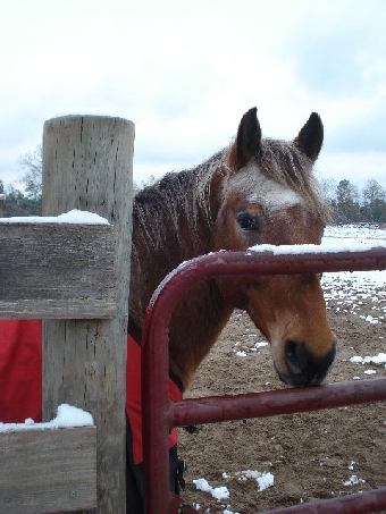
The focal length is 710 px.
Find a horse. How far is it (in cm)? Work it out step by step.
Location: (215, 224)
Opposite edges: (140, 510), (256, 108)
Span in the image = sqrt((256 - 140)^2 + (510 - 108)^2) = 418 px
Physical span ≈ 100.0 cm
Depth = focal length * physical span / span in the image = 710 * 100.0 / 418 = 169.9 cm
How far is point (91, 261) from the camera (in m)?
1.174
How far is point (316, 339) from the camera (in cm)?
141.0
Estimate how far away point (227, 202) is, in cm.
171.4
